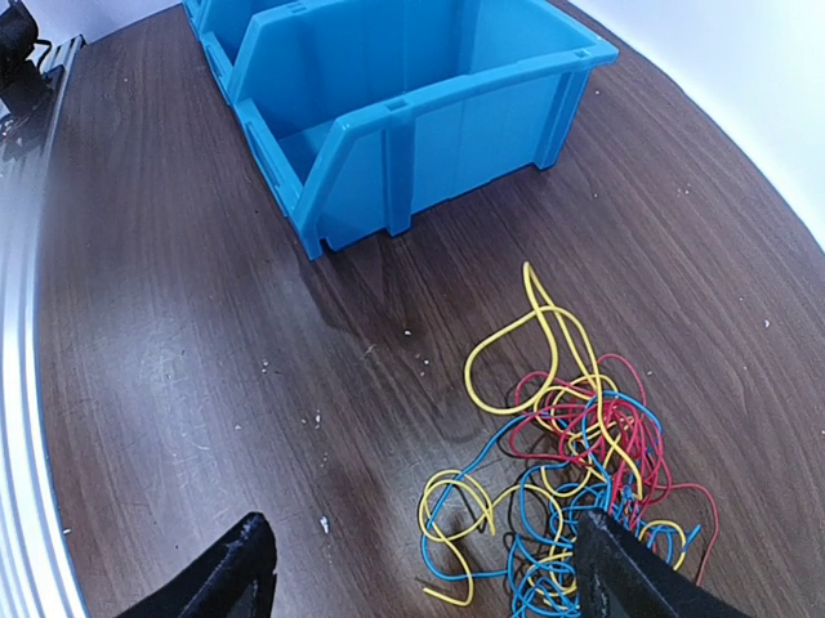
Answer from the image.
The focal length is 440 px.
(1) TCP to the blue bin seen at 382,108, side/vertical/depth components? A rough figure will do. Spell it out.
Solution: left by one inch, up by four inches, forward by six inches
